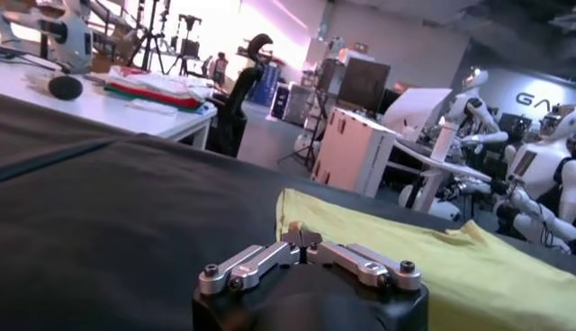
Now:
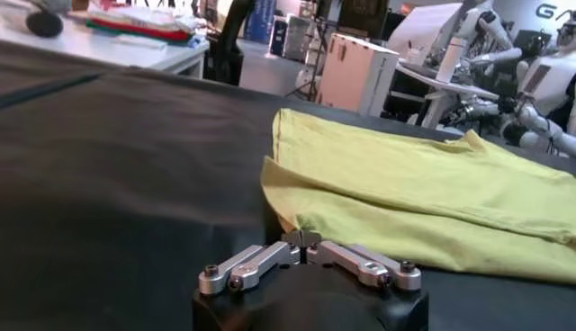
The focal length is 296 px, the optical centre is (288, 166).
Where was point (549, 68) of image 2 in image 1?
[535, 154]
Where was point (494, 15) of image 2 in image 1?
[480, 102]
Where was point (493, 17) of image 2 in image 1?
[480, 103]
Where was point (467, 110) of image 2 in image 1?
[460, 186]
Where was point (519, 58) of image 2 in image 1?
[506, 142]
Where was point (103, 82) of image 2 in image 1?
[112, 150]
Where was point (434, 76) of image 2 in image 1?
[429, 155]
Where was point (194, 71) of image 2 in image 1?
[200, 135]
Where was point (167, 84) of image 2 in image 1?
[174, 155]
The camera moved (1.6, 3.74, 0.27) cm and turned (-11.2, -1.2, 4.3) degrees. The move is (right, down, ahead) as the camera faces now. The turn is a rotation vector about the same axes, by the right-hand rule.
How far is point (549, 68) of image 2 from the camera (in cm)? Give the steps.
In image 1: (535, 154)
Lens distortion: small
Without the rotation = (535, 154) rotated by (11.2, 1.2, -4.3) degrees = (551, 74)
Shift in y = 74 - 68 = 6 px, too small to triangulate
Depth by eye: about 170.0 cm
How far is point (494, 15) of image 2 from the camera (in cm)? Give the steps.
In image 1: (480, 102)
Lens distortion: small
Without the rotation = (480, 102) rotated by (11.2, 1.2, -4.3) degrees = (495, 20)
Shift in y = 20 - 15 = 5 px, too small to triangulate
Depth by eye: about 238.1 cm
